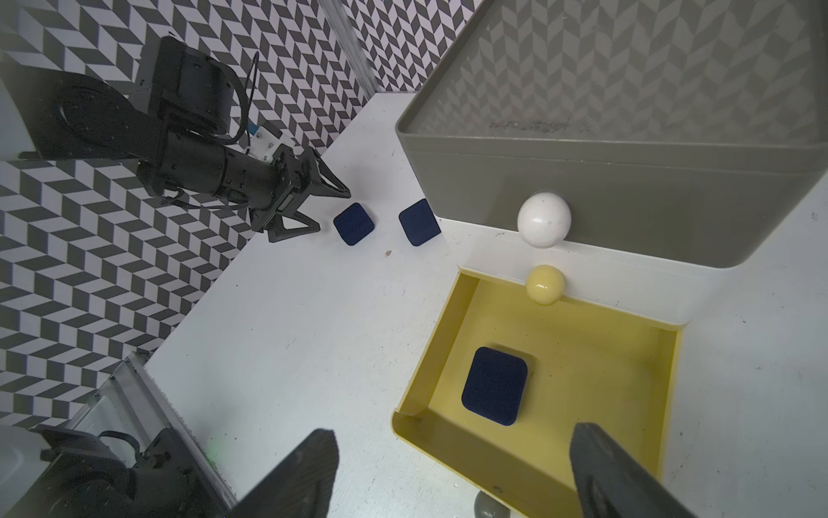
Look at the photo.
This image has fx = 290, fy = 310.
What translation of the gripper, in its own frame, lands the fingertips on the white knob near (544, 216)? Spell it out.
Right: fifty-seven millimetres, up: forty-four millimetres, forward: eighty-six millimetres.
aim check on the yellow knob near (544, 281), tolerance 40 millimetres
Nope.
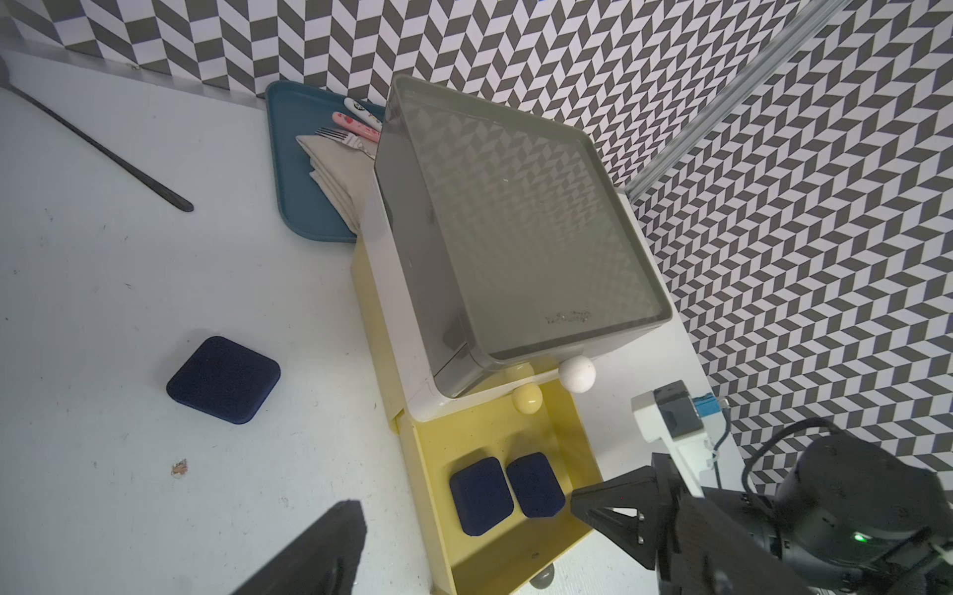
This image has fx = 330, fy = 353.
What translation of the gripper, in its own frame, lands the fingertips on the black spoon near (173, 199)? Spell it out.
Left: three hundred thirteen millimetres, up: forty millimetres, forward: two hundred sixty-seven millimetres.
